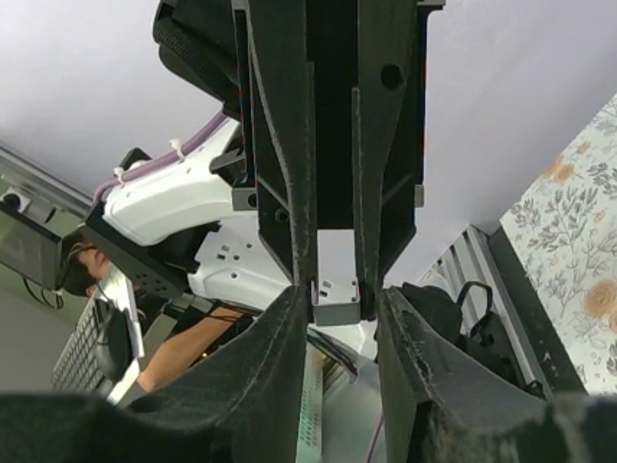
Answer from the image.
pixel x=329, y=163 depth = 219 mm
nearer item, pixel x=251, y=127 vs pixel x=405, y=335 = Pixel x=405, y=335
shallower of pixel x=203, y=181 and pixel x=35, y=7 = Pixel x=203, y=181
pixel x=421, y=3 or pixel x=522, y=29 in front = Pixel x=421, y=3
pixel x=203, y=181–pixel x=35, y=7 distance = 484 mm
